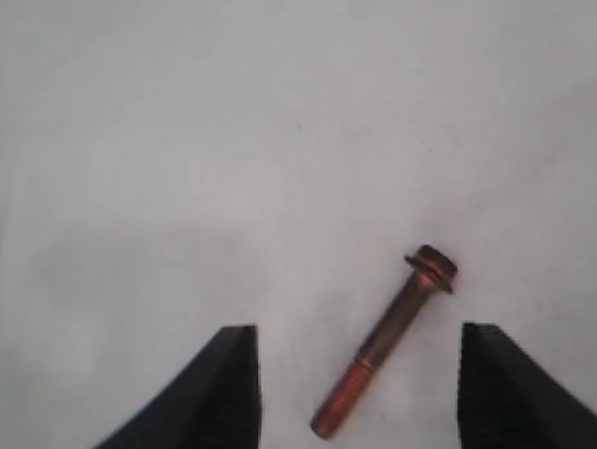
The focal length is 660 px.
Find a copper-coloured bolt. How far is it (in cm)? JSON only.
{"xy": [378, 345], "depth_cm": 20.5}
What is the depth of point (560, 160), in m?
0.23
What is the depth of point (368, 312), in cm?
22.4
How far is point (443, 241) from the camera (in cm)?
22.7
